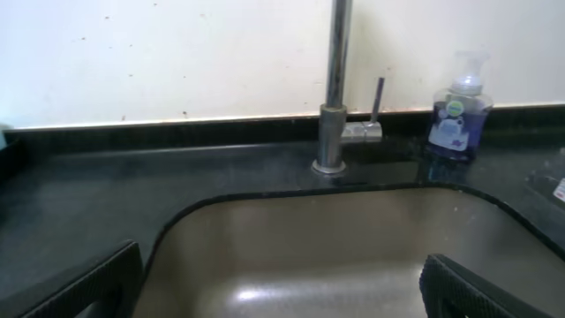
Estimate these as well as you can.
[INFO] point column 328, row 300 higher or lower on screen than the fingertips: lower
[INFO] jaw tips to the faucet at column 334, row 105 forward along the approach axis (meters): 0.319
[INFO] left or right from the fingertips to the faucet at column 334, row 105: right
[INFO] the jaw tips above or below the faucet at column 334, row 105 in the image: below
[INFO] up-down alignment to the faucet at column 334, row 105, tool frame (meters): down: 0.044
